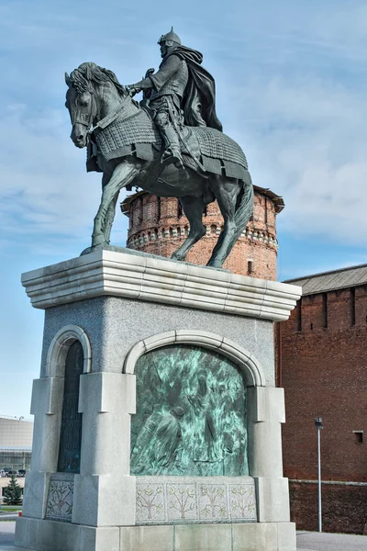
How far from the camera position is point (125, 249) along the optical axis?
6.95 metres

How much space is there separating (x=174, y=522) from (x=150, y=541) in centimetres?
35

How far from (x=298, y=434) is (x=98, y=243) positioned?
1130 inches

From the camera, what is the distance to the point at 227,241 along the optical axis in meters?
8.12

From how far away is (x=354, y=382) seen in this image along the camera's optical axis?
104 ft

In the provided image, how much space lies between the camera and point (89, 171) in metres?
7.75

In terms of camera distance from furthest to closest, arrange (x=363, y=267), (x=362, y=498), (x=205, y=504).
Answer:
(x=363, y=267) > (x=362, y=498) > (x=205, y=504)

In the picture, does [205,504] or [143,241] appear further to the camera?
[143,241]

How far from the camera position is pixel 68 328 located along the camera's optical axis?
6.90 m

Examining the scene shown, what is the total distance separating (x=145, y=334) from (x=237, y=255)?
30535mm

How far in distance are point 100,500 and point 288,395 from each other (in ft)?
97.6

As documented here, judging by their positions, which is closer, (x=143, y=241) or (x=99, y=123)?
(x=99, y=123)

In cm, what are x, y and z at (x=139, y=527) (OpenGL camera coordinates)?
(-37, -216, -620)

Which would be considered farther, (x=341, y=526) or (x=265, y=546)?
(x=341, y=526)

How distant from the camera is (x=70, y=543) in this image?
620cm

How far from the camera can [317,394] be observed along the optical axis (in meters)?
33.3

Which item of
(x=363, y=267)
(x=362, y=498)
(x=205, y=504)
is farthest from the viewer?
(x=363, y=267)

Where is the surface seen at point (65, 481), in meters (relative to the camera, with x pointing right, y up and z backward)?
(-1.07, -1.87, -6.55)

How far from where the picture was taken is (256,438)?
7301mm

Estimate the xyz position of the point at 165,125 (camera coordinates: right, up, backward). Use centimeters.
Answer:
(-19, 156, -749)

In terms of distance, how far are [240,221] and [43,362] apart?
2.84m

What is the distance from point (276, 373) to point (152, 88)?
28339 mm

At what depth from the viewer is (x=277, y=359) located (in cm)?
3534
